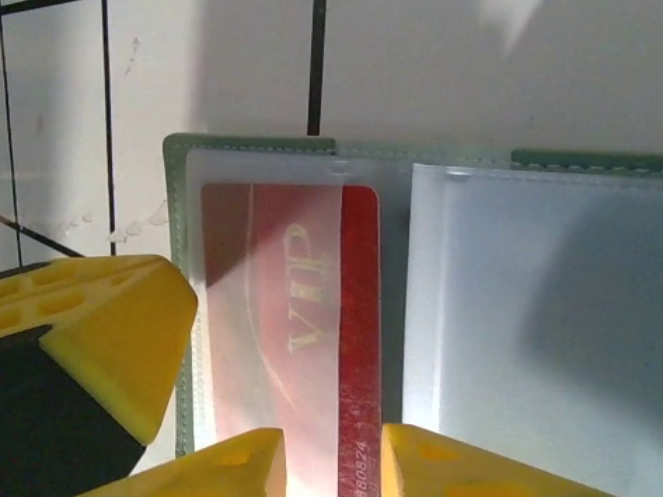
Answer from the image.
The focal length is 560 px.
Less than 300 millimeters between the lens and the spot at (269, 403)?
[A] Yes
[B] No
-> A
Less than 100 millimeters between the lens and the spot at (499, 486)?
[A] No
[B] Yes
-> B
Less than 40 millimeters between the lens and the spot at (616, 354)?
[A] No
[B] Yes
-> A
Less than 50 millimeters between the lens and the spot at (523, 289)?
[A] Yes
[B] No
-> B
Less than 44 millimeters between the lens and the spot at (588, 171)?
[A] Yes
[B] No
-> B
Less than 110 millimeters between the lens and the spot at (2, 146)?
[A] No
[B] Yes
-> A
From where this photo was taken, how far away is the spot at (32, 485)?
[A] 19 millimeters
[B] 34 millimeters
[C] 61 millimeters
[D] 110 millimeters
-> D
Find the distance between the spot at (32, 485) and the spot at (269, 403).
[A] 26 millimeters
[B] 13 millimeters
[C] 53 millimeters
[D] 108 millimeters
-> C
